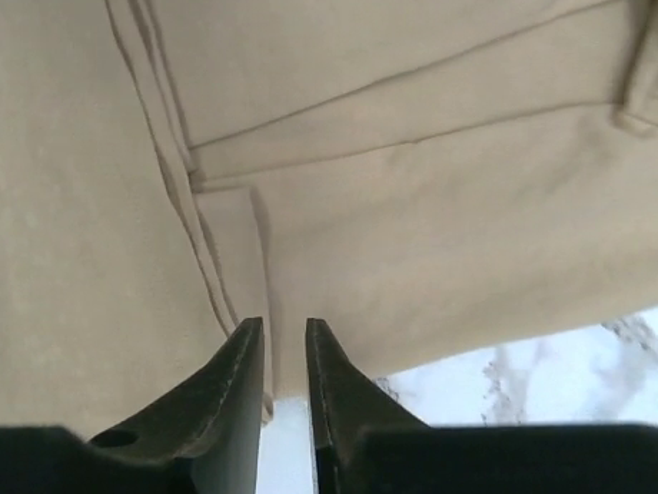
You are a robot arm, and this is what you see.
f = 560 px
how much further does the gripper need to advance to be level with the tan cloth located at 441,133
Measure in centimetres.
8.4 centimeters

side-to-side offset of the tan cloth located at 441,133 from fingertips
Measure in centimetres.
right by 5.5 centimeters

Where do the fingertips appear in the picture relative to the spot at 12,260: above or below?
below

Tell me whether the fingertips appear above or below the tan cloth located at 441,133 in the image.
below

